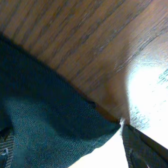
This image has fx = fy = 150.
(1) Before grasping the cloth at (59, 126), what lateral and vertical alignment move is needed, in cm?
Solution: left 0.5 and up 0.8
